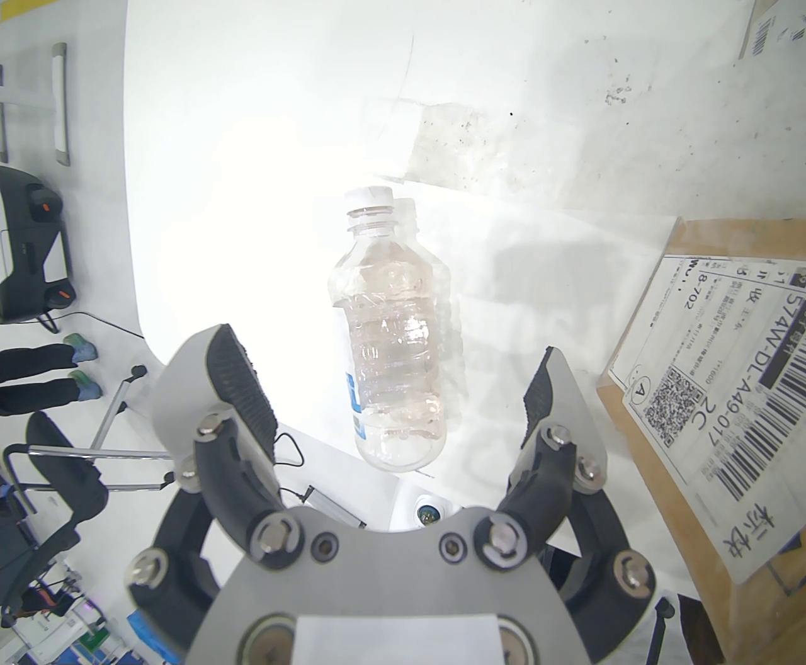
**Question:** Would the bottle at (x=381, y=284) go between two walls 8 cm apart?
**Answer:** yes

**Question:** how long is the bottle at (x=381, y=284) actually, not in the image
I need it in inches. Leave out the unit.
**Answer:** 7.0

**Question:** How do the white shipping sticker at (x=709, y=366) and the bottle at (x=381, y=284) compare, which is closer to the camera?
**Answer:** white shipping sticker

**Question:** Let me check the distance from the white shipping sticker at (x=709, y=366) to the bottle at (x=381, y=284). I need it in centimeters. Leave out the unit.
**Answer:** 14.6

